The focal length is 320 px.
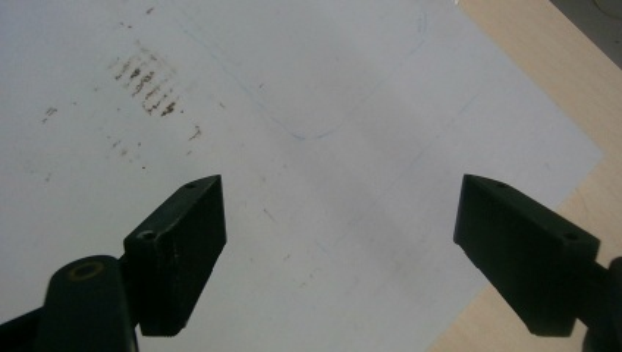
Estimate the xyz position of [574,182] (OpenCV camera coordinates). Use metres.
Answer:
(0.248, 0.007, 0.297)

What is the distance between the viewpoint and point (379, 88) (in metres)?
0.294

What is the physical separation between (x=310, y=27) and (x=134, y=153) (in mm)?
196

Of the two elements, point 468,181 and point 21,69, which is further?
point 21,69

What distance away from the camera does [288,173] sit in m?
0.284

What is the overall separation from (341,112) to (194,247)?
0.754 ft

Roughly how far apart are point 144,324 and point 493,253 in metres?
0.090

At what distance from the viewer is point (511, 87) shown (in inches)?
11.84

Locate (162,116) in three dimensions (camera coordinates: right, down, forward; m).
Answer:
(-0.132, -0.053, 0.283)

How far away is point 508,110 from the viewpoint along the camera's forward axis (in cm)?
29.9

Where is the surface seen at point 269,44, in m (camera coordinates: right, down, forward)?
(-0.038, -0.120, 0.293)

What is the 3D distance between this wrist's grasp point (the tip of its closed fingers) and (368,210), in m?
0.179

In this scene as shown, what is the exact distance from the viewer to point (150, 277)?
6.8cm

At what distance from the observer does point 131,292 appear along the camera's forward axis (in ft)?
0.225

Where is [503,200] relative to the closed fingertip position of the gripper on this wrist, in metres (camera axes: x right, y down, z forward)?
(0.042, 0.000, -0.028)

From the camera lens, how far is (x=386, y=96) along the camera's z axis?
0.293 meters

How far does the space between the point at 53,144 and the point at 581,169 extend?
0.483m

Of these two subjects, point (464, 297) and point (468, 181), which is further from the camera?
point (464, 297)

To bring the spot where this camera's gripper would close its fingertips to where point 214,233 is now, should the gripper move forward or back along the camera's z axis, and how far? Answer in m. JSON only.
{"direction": "back", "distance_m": 0.017}

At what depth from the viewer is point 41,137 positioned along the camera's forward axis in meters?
0.278

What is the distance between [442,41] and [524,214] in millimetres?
272

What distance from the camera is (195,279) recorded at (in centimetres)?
8.1

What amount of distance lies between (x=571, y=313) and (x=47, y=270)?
34.9cm

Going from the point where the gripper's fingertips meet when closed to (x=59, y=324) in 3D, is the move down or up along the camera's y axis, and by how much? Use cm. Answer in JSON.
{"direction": "down", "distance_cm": 1.7}
